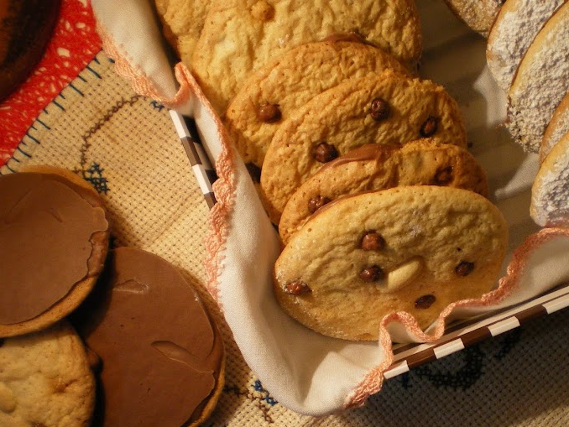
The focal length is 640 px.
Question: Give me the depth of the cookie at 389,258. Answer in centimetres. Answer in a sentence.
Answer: It's about 20.7 cm away.

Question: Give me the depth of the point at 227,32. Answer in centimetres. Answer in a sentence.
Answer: It's about 21.4 cm away.

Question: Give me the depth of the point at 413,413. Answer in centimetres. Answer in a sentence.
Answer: It's about 25.8 cm away.

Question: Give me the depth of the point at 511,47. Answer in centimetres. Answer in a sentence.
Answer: It's about 22.0 cm away.

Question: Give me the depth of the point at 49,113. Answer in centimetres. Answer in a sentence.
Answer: It's about 26.4 cm away.

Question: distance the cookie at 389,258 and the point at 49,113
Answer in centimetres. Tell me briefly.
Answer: About 16.4 cm apart.

